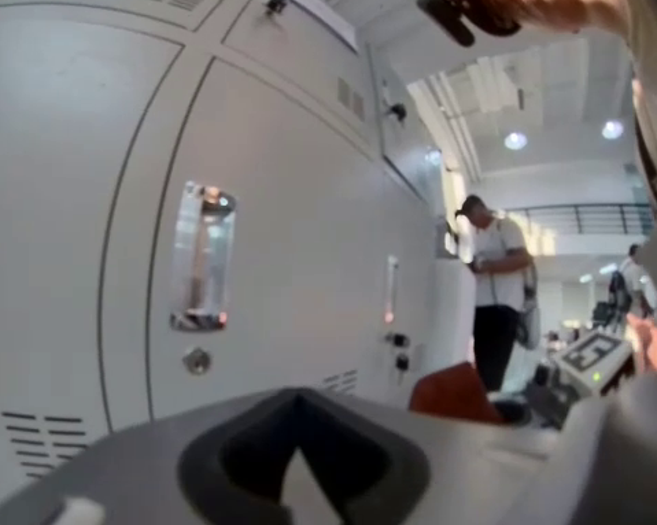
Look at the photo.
How much larger is the depth of the locker door near (280, 239) than that of the cloth near (457, 392)? 7.4 cm
what is distance of the spot at pixel (410, 355) to the camera 40.8 cm
Is the spot at pixel (257, 248) less than 20 cm out from the lens? Yes
Is the spot at pixel (284, 254) nearer the camera than the spot at pixel (390, 211), or is it the reverse? The spot at pixel (284, 254)
